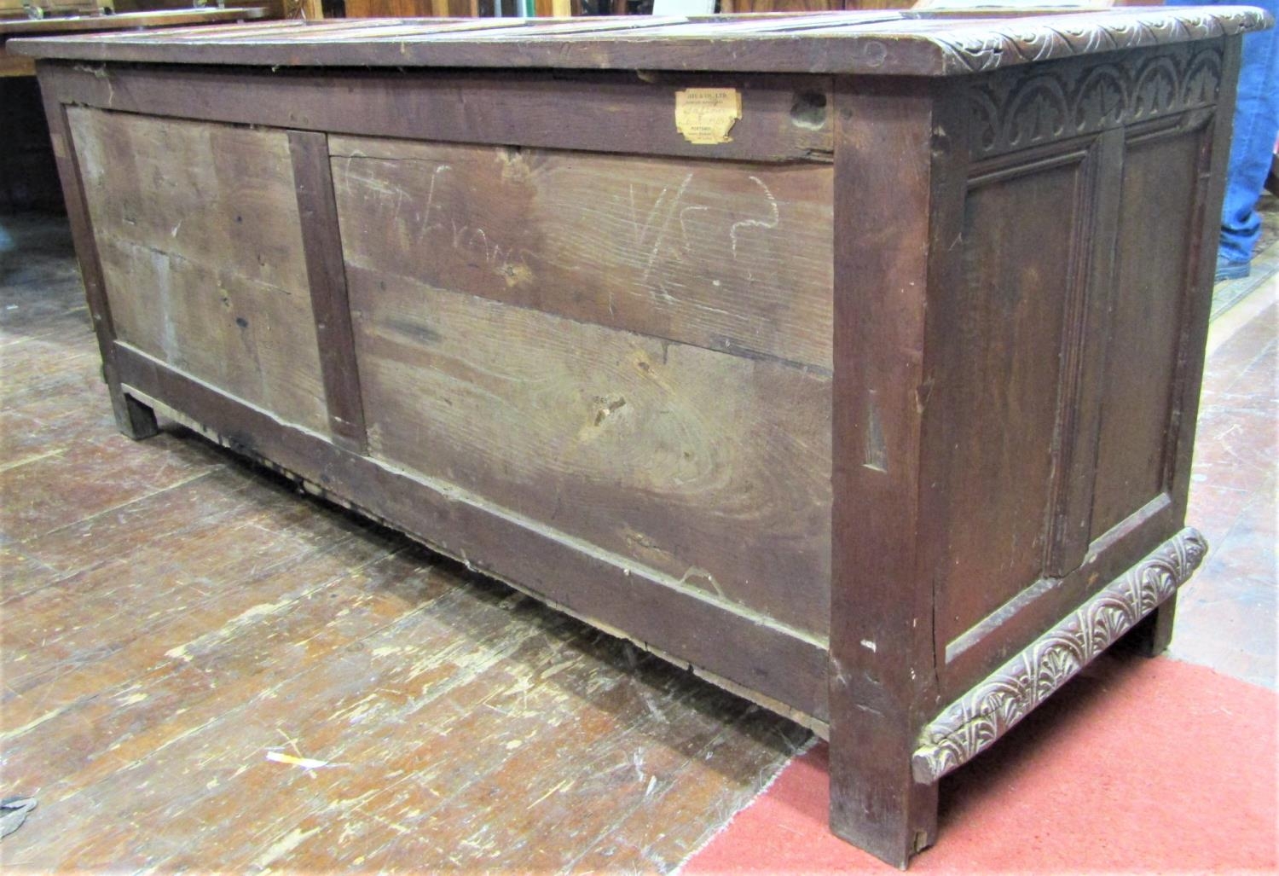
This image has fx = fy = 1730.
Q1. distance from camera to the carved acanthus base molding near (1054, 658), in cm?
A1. 168.5 cm

